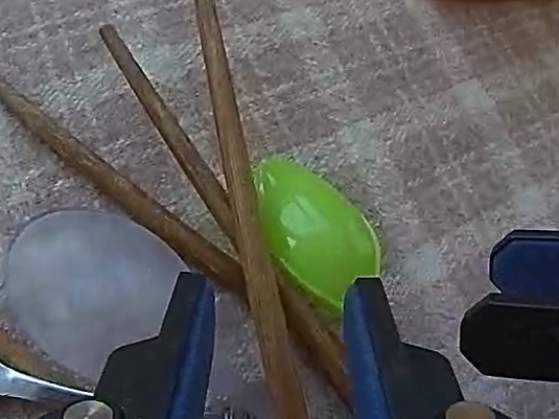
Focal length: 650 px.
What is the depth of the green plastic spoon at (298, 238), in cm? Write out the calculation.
True size ≈ 2.4 cm
Edges: (275, 263), (342, 193)
Size in pixels = √((342 - 275)² + (263 - 193)²) = 97 px
Distance = focal length · true size / size in pixels = 650 · 2.4 / 97 = 16.1 cm
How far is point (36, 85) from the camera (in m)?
0.157
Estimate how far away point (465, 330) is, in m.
0.127
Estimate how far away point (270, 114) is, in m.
0.175
